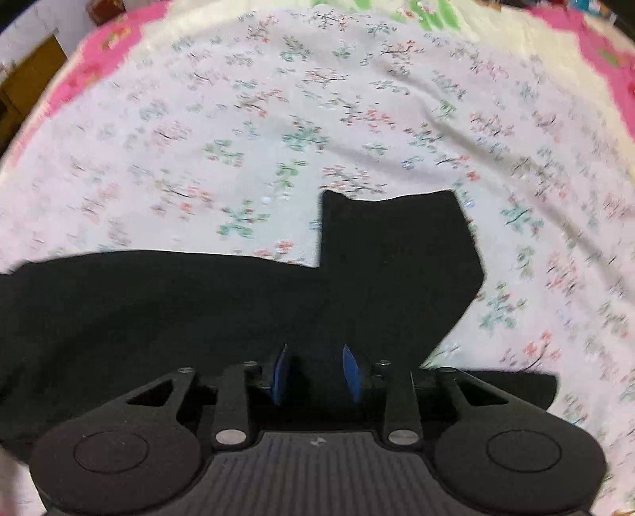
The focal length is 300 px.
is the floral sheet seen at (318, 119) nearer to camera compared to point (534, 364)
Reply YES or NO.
NO
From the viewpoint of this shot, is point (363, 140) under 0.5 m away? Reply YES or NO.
YES
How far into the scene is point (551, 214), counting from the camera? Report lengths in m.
0.230 m
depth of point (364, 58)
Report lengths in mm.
286 mm
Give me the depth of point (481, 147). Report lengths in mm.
250 mm
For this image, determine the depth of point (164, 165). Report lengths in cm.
26.1 cm
